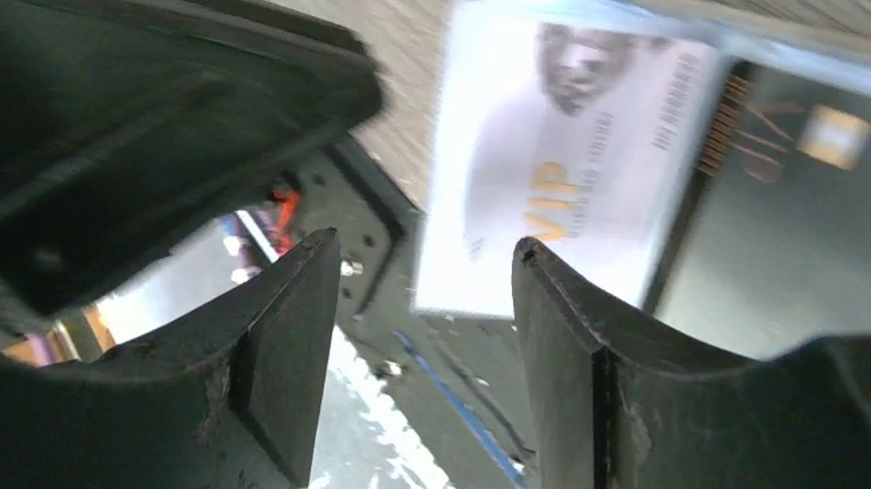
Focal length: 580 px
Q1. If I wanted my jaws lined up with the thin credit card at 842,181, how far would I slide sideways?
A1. Best guess: 3.7 inches to the right.

